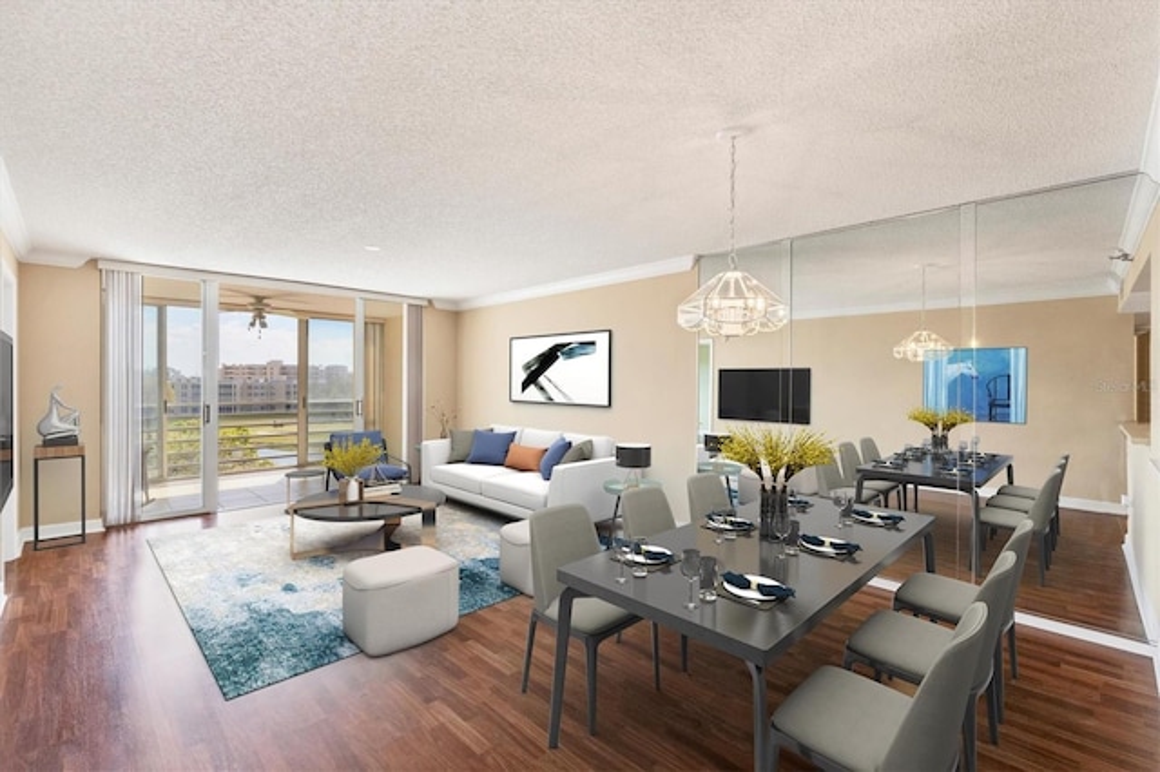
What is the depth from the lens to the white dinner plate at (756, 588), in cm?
189.7
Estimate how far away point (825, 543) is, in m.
2.35
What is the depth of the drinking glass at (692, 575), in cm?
194.1
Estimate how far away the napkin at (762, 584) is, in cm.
189.2
